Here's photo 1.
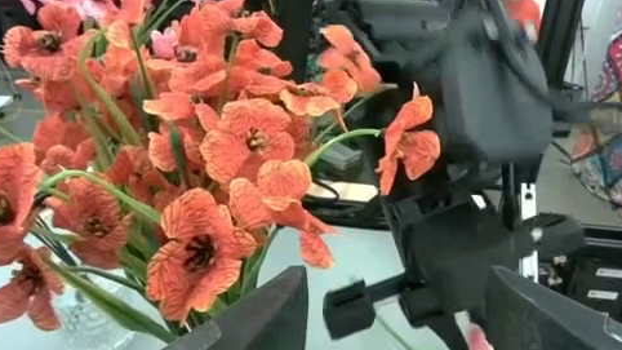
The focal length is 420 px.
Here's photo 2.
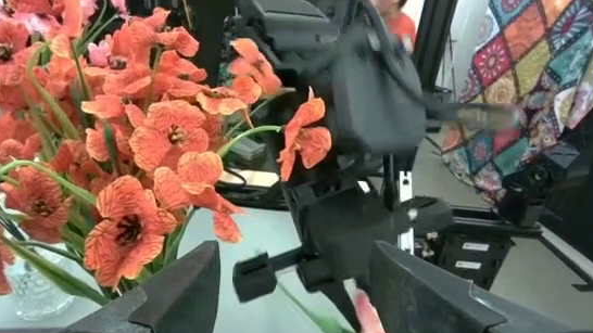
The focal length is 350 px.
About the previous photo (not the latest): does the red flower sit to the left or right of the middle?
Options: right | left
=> left
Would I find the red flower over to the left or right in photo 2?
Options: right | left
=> left
